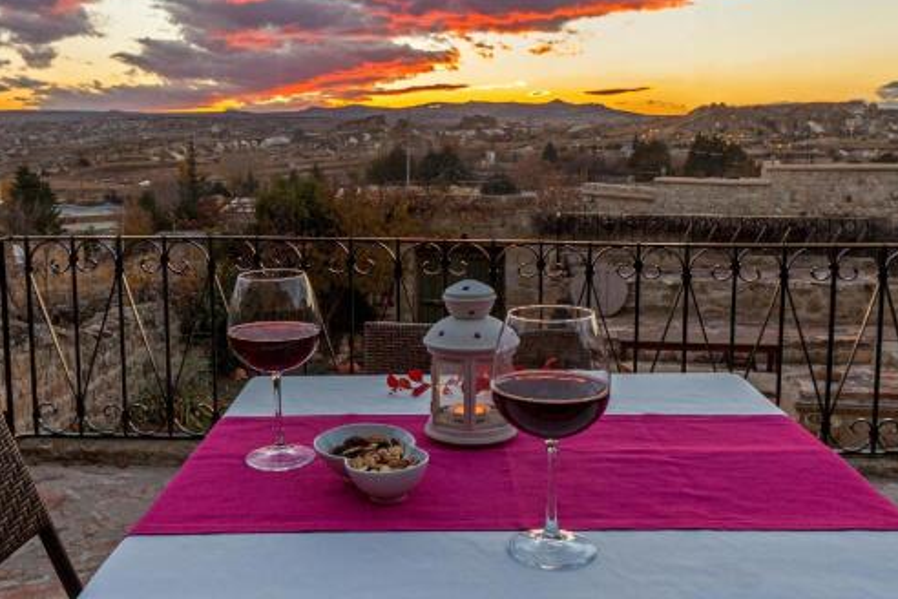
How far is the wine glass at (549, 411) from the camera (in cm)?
84.2
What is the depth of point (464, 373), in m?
1.15
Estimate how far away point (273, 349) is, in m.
1.16
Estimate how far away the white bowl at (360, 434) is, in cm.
108.4
